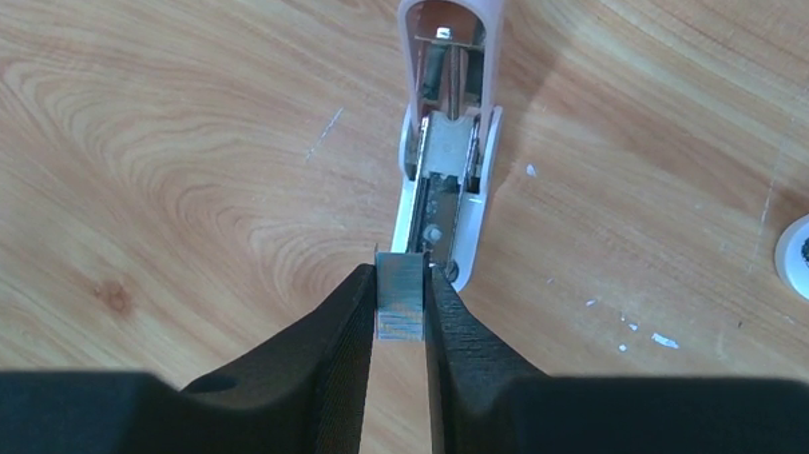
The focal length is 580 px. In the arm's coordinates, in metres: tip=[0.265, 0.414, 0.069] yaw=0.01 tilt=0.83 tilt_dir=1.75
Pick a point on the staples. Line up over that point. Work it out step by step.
Staples: pixel (400, 306)
Going straight down, the gripper lands at: (398, 277)
Gap right in the picture ≈ 0.001 m
Gap up in the picture ≈ -0.007 m
Picture right, in the arm's axes = (cos(yaw), sin(yaw)) = (cos(0.01), sin(0.01)) = (1.000, 0.010)
Picture up, in the arm's axes = (-sin(yaw), cos(yaw)) = (-0.010, 1.000)
Move = gap right × picture right + gap up × picture up = 0.001 × (1.000, 0.010) + (-0.007) × (-0.010, 1.000) = (0.001, -0.007) m
Goal = tip + move = (0.265, 0.414) + (0.001, -0.007) = (0.266, 0.407) m
Length of the move = √(0.001² + (-0.007)²) = 0.007 m
Lined up already (within 0.02 m)? 0.007 < 0.02, so yes
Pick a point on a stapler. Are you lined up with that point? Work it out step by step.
Stapler: pixel (444, 139)
Going straight down, the gripper lands at: (398, 277)
Gap right in the picture ≈ 0.007 m
Gap up in the picture ≈ 0.037 m
Picture right, in the arm's axes = (cos(yaw), sin(yaw)) = (cos(0.01), sin(0.01)) = (1.000, 0.010)
Picture up, in the arm's axes = (-sin(yaw), cos(yaw)) = (-0.010, 1.000)
Move = gap right × picture right + gap up × picture up = 0.007 × (1.000, 0.010) + 0.037 × (-0.010, 1.000) = (0.007, 0.037) m
Goal = tip + move = (0.265, 0.414) + (0.007, 0.037) = (0.272, 0.451) m
Length of the move = √(0.007² + 0.037²) = 0.038 m
Lined up (within 0.02 m)? 0.038 ≥ 0.02, so no
